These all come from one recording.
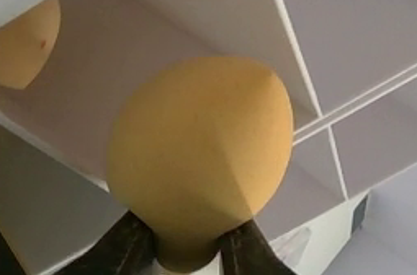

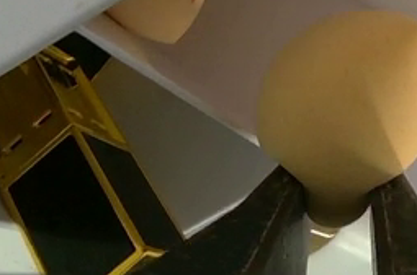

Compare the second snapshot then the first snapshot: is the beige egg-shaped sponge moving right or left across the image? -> left
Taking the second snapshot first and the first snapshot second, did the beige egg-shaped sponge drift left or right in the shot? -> left
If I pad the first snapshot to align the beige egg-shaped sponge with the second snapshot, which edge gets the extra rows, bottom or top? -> bottom
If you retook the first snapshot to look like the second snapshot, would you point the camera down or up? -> down
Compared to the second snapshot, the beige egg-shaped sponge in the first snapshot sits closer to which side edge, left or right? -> left
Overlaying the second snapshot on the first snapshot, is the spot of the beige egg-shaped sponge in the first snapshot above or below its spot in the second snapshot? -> below
